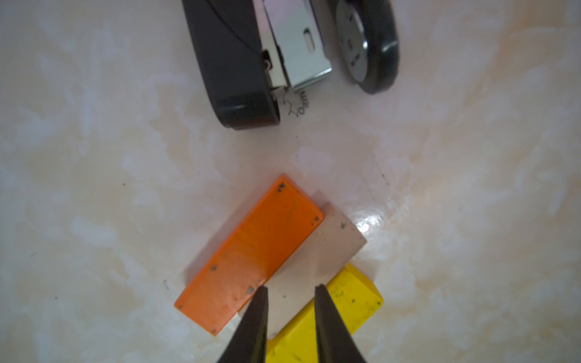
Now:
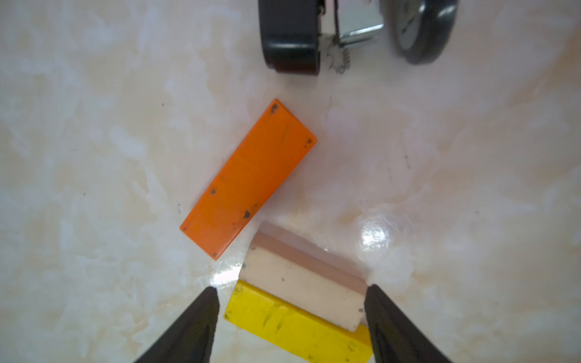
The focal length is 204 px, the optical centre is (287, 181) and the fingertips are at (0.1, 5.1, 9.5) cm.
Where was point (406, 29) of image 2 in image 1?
[355, 63]
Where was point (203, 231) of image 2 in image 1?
[203, 308]
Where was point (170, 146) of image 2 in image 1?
[142, 224]
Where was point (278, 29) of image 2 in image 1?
[228, 94]
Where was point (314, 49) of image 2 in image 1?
[270, 103]
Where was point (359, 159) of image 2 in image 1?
[339, 189]
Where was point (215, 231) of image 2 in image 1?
[216, 307]
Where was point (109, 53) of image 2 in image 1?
[51, 146]
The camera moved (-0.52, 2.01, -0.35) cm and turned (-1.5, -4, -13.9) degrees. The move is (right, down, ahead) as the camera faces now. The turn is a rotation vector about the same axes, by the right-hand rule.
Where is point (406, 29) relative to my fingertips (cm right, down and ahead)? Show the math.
Same point in image 1: (355, 63)
Lens distortion: small
With the camera's turn undone = (355, 63) rotated by (1.5, 4, 13.9) degrees = (401, 75)
Disparity in y = 75 - 29 = 46 px
Pixels from centre = 75 - 181 = -106 px
Depth = (focal length * move down - pixels from centre * move ahead) / disparity = (204 * 2.01 - (-106) * (-0.35)) / 46 = (410.04 - 37.1) / 46 = 372.94 / 46 = 8.1 cm
Right of the camera ~ 4.7 cm
Down from the camera ~ -5.7 cm
Offset = (right, down, depth) - fingertips = (4.7, -5.7, 8.1) - (0.1, 5.1, 9.5) = (4.6, -10.8, -1.4) cm
Between the fingers? no
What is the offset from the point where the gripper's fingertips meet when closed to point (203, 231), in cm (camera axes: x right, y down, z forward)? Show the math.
Same point in image 1: (203, 308)
Lens distortion: small, but non-square pixels can throw off triangulation
Depth by eye ~ 11.8 cm
Right of the camera ~ -4.9 cm
Down from the camera ~ 2.7 cm
Offset = (right, down, depth) - fingertips = (-4.9, 2.7, 11.8) - (0.1, 5.1, 9.5) = (-5.0, -2.4, 2.3) cm
Between the fingers? no
